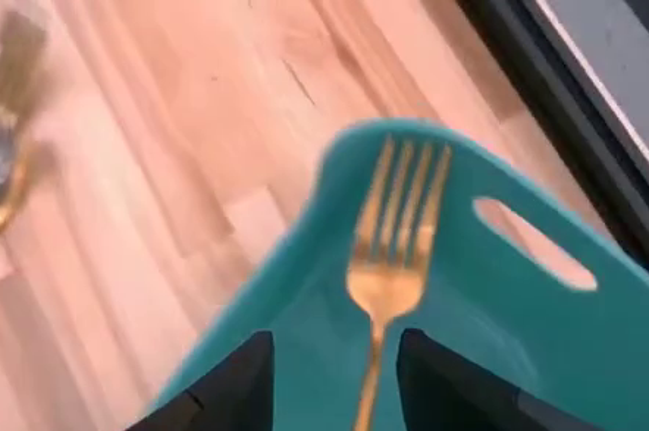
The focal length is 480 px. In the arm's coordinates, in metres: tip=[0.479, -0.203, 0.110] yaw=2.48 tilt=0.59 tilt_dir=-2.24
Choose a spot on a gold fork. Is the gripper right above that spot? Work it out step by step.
Gold fork: pixel (389, 264)
Where the gripper would land: (319, 363)
Gap right in the image ~ 0.022 m
Gap up in the image ~ 0.032 m
Image right, in the arm's axes = (cos(yaw), sin(yaw)) = (cos(2.48), sin(2.48)) = (-0.789, 0.614)
Image up, in the arm's axes = (-sin(yaw), cos(yaw)) = (-0.614, -0.789)
Move = gap right * image right + gap up * image up = 0.022 * (-0.789, 0.614) + 0.032 * (-0.614, -0.789) = (-0.037, -0.012) m
New position = tip + move = (0.479, -0.203) + (-0.037, -0.012) = (0.442, -0.215) m
Distance to move = sqrt((-0.037)**2 + (-0.012)**2) = 0.039 m
Lined up (within 0.02 m)? 0.039 >= 0.02, so no
